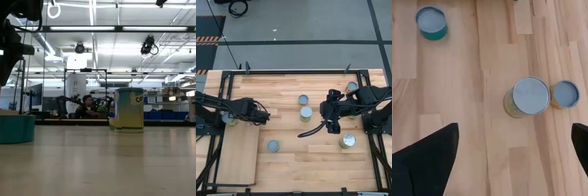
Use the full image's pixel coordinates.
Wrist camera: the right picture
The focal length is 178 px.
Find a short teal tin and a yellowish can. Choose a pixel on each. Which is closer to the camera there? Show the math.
Short teal tin: pixel (431, 22), depth ≈ 37.7 cm
Yellowish can: pixel (527, 98), depth ≈ 31.2 cm
Comparison: 31.2 < 37.7
Closer: yellowish can
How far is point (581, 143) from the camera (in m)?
0.096
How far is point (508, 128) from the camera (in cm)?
39.3
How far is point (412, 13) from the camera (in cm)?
40.2
